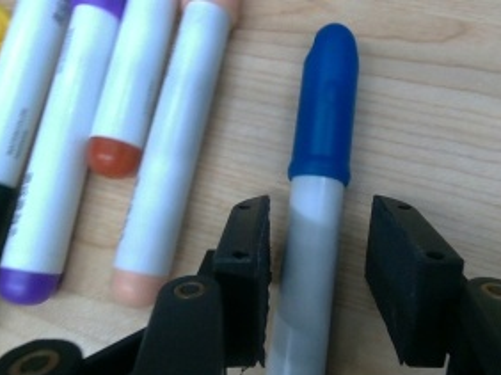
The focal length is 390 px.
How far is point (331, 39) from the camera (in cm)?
9.7
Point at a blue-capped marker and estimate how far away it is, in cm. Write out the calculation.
Position in the image: (317, 171)
Opposite edges: (289, 223), (337, 228)
Apparent span = sqrt((337 - 289)**2 + (228 - 223)**2) = 48 px
Actual span ~ 1.1 cm
Depth = focal length * actual span / apparent span = 390 * 1.1 / 48 = 8.9 cm
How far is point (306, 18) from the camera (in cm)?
12.7
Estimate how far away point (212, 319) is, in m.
0.062
